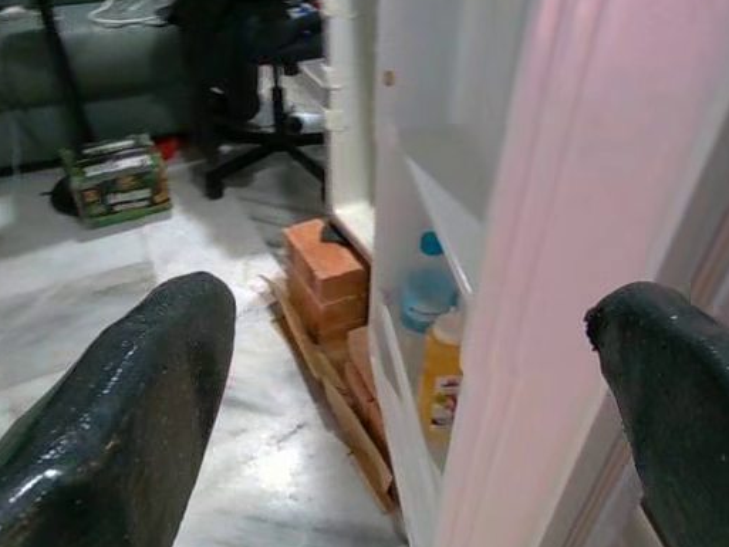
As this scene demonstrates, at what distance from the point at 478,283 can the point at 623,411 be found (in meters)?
0.21

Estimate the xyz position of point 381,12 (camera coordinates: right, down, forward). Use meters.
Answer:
(0.015, -0.234, 0.516)

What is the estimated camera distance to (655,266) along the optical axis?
25.8cm

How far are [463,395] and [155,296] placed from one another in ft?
0.94

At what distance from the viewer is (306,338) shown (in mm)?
1095

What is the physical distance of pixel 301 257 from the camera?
3.584 feet

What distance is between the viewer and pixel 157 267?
135.8 cm

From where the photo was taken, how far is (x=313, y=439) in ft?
3.21

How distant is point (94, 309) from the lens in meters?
1.25

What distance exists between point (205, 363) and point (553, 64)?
197 millimetres

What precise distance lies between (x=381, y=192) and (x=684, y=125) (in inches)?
15.95

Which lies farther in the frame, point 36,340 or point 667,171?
point 36,340

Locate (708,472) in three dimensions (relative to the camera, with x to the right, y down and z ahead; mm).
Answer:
(43, 25, 71)

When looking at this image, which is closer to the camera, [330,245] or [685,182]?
[685,182]

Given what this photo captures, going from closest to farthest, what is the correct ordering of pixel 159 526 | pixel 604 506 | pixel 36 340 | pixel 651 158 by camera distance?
1. pixel 159 526
2. pixel 651 158
3. pixel 604 506
4. pixel 36 340

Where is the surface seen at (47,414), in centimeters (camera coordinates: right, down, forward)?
(-3.4, 1.5, 6.2)

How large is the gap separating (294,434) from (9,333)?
0.66 meters

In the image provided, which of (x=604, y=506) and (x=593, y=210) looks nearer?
(x=593, y=210)

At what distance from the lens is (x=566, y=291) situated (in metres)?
0.29

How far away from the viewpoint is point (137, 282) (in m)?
1.32

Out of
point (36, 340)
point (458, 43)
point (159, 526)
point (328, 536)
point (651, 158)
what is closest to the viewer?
point (159, 526)

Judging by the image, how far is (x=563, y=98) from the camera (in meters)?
0.24

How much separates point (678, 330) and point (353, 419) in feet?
2.86
